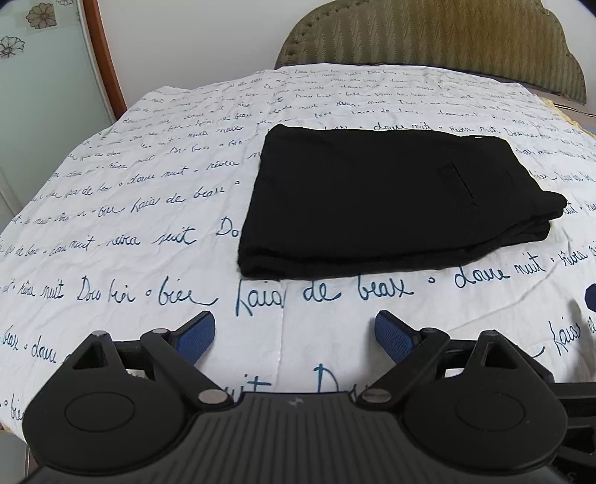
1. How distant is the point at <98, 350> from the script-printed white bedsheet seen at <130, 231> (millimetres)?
211 mm.
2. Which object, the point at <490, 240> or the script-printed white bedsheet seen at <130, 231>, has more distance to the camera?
The script-printed white bedsheet seen at <130, 231>.
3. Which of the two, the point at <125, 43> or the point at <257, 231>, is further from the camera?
The point at <125, 43>.
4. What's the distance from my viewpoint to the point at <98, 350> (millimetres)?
77 mm.
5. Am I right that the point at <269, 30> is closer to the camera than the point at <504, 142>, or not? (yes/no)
No.
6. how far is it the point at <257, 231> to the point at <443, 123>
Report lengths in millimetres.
360 mm.
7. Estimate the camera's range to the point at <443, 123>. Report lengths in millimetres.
365 mm.
